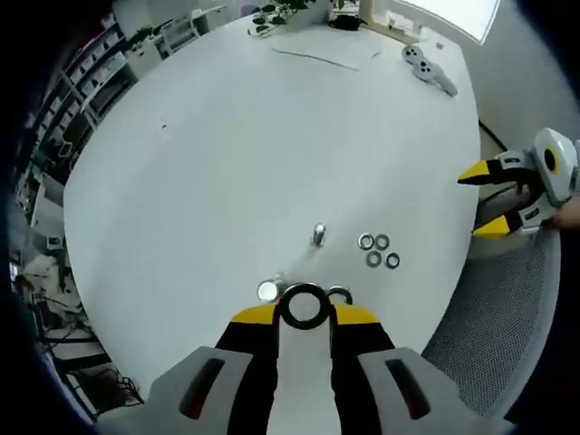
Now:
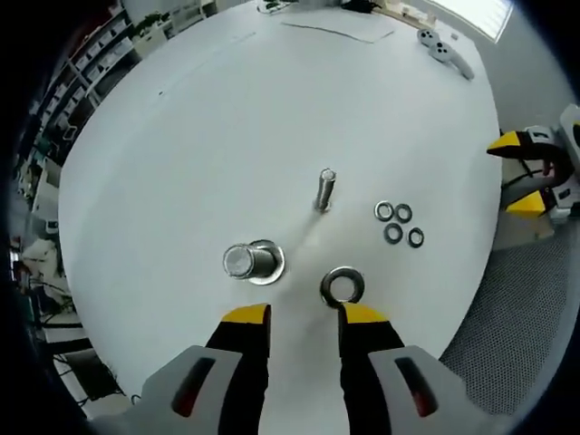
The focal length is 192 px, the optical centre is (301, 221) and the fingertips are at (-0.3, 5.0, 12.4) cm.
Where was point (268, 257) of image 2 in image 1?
[281, 284]
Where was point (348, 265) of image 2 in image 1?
[339, 285]
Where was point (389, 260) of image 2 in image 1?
[371, 280]
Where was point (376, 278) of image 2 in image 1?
[361, 295]
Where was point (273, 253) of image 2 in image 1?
[283, 280]
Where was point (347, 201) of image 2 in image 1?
[337, 236]
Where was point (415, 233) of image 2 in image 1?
[392, 257]
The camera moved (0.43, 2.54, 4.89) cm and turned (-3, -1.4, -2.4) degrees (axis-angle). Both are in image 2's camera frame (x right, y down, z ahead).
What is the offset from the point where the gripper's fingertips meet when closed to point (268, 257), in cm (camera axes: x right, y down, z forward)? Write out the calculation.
In image 1: (281, 284)
Lens distortion: too large to triangulate
Estimated depth ≈ 13.6 cm
Right of the camera ≈ -2.4 cm
Down from the camera ≈ 2.7 cm
From the fingertips = (right, down, depth) - fingertips = (-2.4, 2.7, 13.6) - (-0.3, 5.0, 12.4) = (-2.1, -2.3, 1.2) cm
If I closed now, would that point be between the fingertips? no
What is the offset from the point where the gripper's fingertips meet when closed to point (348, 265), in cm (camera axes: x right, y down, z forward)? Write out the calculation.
In image 1: (339, 285)
Lens distortion: too large to triangulate
Estimated depth ≈ 15.6 cm
Right of the camera ≈ 4.0 cm
Down from the camera ≈ 3.8 cm
From the fingertips = (right, down, depth) - fingertips = (4.0, 3.8, 15.6) - (-0.3, 5.0, 12.4) = (4.3, -1.2, 3.2) cm
If I closed now, would that point be between the fingertips? no
